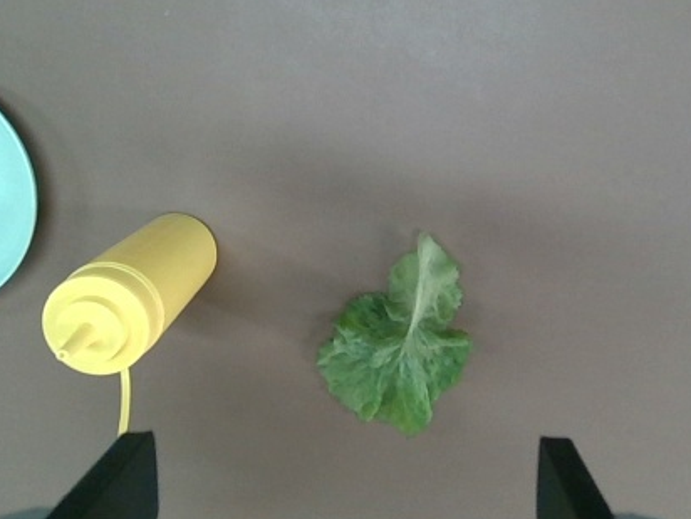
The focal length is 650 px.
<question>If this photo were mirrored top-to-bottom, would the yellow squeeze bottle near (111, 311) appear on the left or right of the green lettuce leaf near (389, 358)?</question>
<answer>Left.</answer>
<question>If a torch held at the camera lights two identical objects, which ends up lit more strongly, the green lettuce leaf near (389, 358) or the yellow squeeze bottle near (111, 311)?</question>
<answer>The yellow squeeze bottle.</answer>
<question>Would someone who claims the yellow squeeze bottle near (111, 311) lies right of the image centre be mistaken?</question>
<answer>Yes.</answer>
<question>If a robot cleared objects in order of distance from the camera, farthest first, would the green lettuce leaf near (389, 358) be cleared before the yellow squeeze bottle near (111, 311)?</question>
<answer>Yes.</answer>
